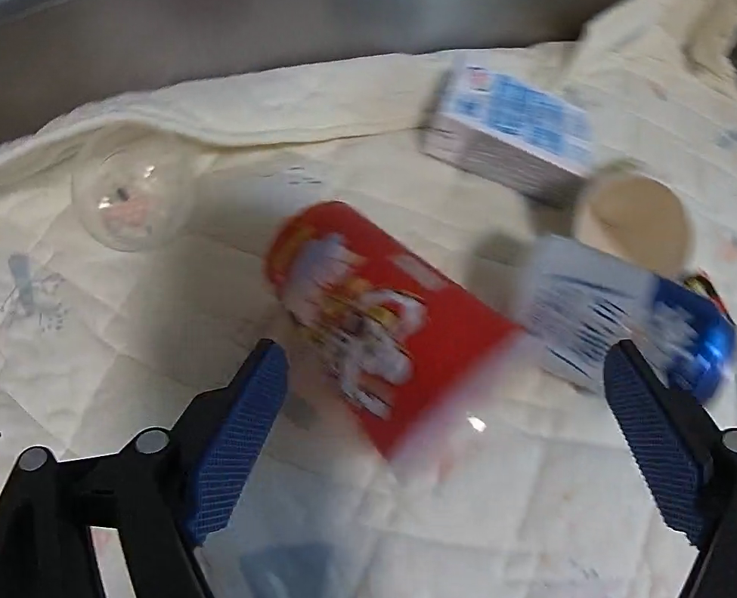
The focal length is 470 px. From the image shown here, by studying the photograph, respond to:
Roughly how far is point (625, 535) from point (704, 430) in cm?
18.3

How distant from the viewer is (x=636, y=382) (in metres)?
0.09

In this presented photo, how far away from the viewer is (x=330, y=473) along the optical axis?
0.21m

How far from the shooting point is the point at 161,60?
237mm

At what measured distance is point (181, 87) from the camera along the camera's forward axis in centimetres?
24.7

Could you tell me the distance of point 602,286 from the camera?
176 mm

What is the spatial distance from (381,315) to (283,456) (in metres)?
0.09

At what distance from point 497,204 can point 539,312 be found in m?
0.11

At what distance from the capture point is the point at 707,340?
0.17 meters

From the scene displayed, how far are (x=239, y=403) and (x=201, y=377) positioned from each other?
136 millimetres

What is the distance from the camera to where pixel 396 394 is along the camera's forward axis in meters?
0.16

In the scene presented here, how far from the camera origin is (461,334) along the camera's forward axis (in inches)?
6.32

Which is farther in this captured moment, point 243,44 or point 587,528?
point 243,44

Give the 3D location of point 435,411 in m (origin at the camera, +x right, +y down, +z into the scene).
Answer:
(0.022, 0.039, 0.156)

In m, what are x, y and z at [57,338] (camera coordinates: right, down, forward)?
(-0.168, 0.028, 0.210)

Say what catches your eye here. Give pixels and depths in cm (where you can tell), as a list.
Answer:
- cream quilted cloth (216, 338): 22.6 cm
- paper cup (636, 221): 22.1 cm
- red printed cup (379, 312): 17.2 cm
- blue-white carton (511, 127): 25.8 cm
- blue can (700, 338): 16.6 cm
- clear plastic cup (133, 202)

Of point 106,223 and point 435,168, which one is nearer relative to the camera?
point 106,223

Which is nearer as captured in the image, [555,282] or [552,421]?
[555,282]
